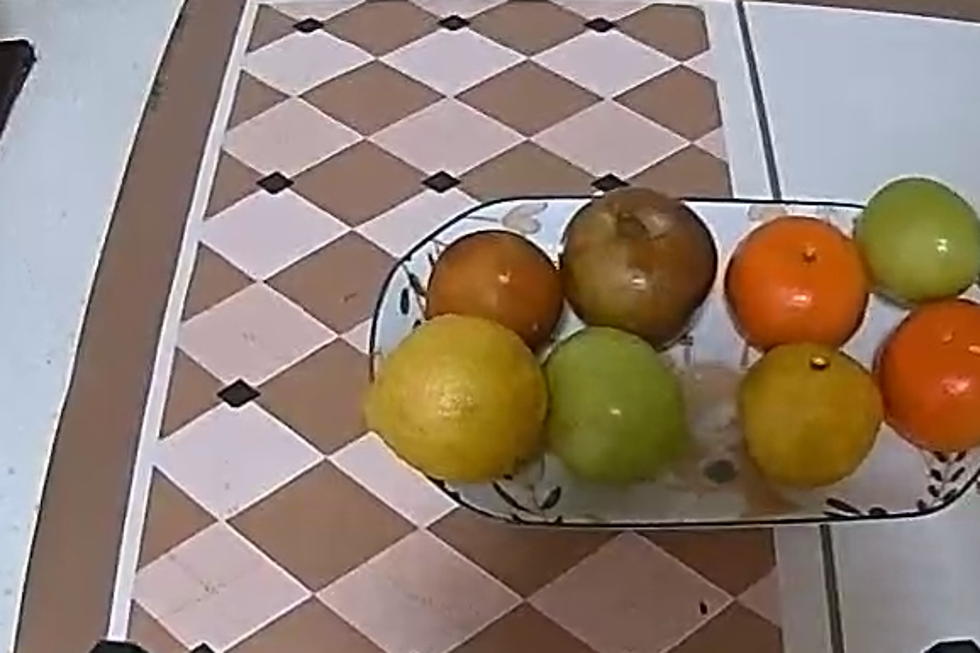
**Question:** Range to the brown apple located at <638, 260>? Roughly is fine. Use a full sentence.
**Answer:** Seen from the camera, the brown apple located at <638, 260> lies at a depth of 41 centimeters.

**Question:** Edge to edge, how wide is the brown apple located at <638, 260>? Roughly is fine. Use a full sentence.
**Answer:** The real-world width of the brown apple located at <638, 260> is close to 6 centimeters.

**Question:** i need the depth for the patterned plate located at <712, 482>
Roughly is fine. Use a full sentence.
**Answer:** The estimated depth of the patterned plate located at <712, 482> from the camera is 42 centimeters.

